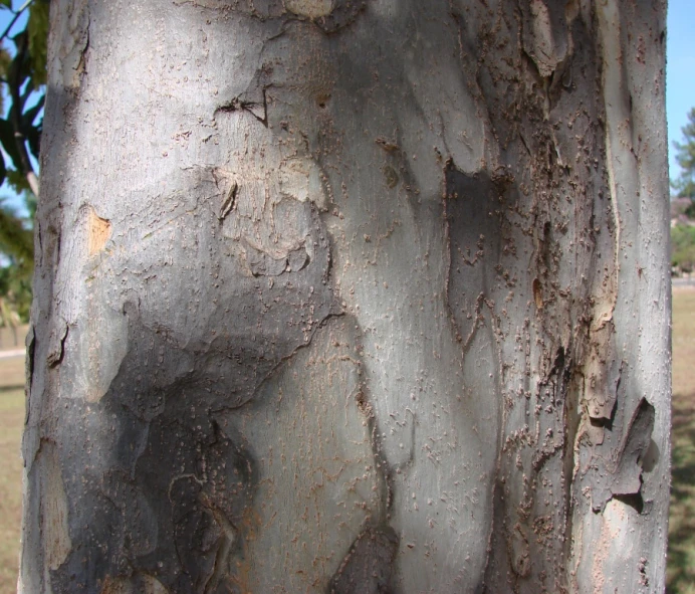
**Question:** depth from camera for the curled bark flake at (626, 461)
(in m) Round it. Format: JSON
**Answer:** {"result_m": 0.55}

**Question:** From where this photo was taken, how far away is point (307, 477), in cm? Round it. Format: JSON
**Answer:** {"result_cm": 45}

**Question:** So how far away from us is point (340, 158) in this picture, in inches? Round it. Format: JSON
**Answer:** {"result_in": 18}

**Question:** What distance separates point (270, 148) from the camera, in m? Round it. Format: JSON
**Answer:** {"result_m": 0.46}

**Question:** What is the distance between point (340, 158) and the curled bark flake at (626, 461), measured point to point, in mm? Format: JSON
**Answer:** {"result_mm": 238}

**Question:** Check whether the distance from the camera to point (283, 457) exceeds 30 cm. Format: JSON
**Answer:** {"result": true}

